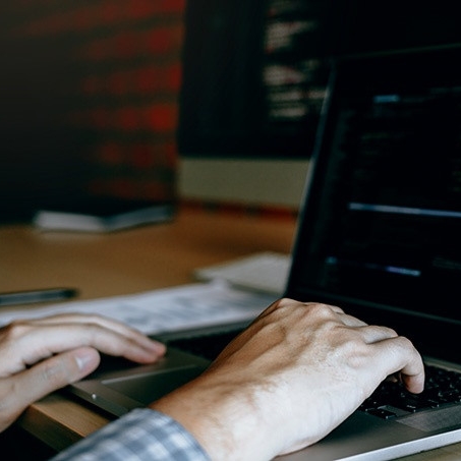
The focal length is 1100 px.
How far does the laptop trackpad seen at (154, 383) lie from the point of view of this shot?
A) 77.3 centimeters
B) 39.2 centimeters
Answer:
A
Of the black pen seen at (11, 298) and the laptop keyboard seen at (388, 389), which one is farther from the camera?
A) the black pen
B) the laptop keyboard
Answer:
A
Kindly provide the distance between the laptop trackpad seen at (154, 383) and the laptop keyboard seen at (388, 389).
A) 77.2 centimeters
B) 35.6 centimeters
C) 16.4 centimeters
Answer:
C
